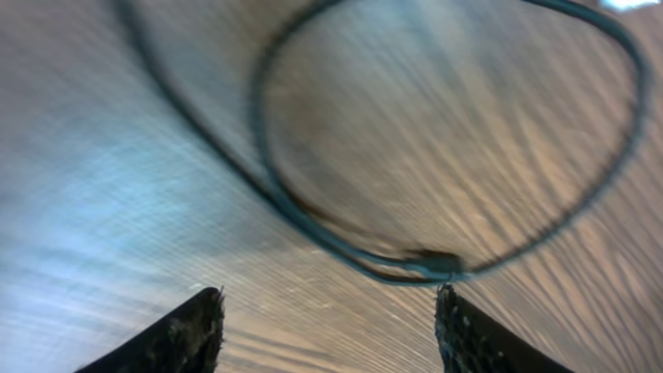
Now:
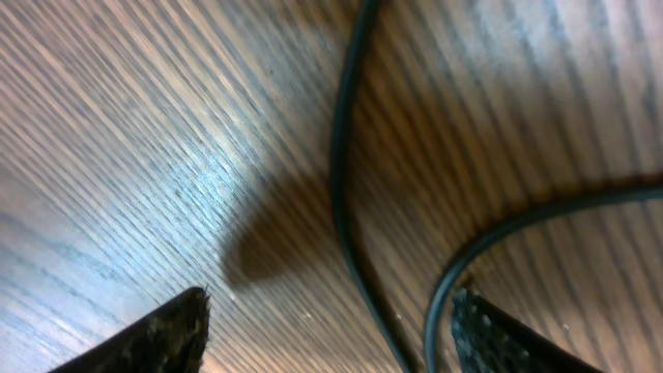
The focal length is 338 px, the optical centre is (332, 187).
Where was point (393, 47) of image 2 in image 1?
out of view
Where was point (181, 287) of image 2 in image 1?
[59, 184]
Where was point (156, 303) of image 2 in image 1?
[44, 208]
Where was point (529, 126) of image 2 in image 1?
out of view
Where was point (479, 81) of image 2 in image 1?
out of view
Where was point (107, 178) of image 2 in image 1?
out of view
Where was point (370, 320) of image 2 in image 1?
[221, 163]
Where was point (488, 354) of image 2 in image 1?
on the gripper
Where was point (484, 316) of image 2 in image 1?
on the gripper
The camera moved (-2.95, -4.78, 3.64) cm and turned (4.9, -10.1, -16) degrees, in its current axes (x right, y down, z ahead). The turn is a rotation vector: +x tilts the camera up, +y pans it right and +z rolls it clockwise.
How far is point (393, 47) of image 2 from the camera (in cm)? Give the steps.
Same point in image 1: out of view, so can't triangulate
Estimated depth: about 7.1 cm
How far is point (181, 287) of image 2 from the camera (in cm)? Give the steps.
Same point in image 1: (59, 184)
Lens distortion: small
Corrected for the turn = (59, 184) rotated by (-4.9, 10.1, 16) degrees = (152, 152)
Disparity in y = 152 - 287 = -135 px
Pixels from centre = 152 - 187 = -35 px
Depth = (focal length * move down - pixels from centre * move ahead) / disparity = (338 * (-4.78) - (-35) * 3.64) / (-135) = (-1615.64 - (-127.4)) / (-135) = -1488.24 / (-135) = 11.0 cm
